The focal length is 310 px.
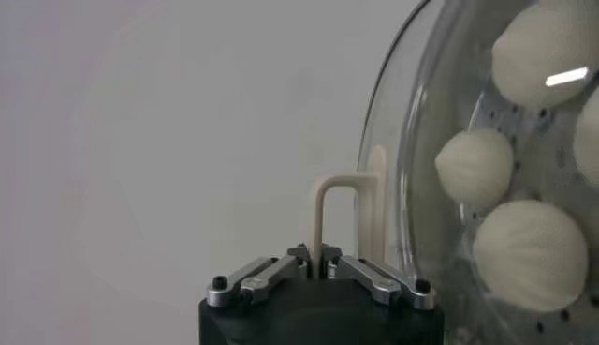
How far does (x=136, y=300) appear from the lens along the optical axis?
52.7 cm

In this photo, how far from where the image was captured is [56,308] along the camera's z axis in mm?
528

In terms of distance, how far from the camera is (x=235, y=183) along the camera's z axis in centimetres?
52.7

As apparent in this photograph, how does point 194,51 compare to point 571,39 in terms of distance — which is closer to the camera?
point 571,39

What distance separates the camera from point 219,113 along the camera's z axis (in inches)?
20.81

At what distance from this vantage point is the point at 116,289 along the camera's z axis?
1.731 feet

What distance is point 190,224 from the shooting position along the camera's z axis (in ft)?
1.731

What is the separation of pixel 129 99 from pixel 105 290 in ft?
1.082

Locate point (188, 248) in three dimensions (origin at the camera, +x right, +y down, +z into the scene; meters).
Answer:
(-0.190, 0.121, 0.527)

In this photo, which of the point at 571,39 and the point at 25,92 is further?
the point at 25,92

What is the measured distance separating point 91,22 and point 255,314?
2.006ft

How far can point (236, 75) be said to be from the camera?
52.9 cm

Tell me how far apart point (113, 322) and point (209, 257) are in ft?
0.659

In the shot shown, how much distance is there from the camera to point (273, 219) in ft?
1.724

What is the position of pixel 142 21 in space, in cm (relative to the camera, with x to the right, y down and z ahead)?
(-27.2, -27.0, 52.9)

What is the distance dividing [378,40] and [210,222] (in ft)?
1.390

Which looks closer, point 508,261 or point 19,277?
point 508,261
